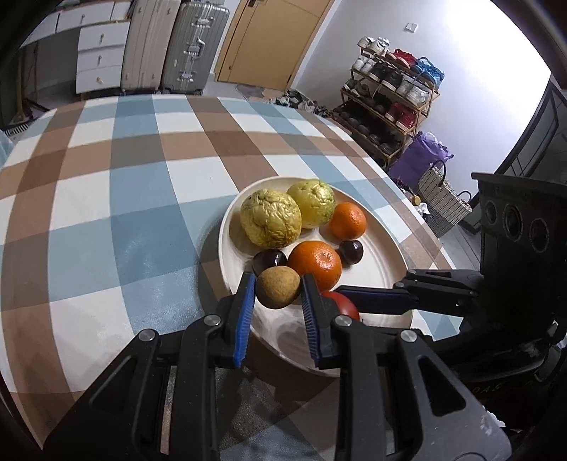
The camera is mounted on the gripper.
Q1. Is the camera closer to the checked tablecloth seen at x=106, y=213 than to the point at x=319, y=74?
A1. yes

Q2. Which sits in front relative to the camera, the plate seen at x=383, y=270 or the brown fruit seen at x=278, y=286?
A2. the brown fruit

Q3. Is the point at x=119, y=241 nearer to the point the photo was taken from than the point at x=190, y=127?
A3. yes

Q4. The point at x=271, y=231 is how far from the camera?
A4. 6.2 inches

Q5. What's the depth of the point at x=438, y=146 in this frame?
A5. 41.6 inches

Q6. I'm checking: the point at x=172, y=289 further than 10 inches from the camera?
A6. no

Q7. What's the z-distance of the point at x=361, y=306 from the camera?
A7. 5.2 inches

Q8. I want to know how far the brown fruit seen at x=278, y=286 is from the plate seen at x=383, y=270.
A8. 6.5 inches

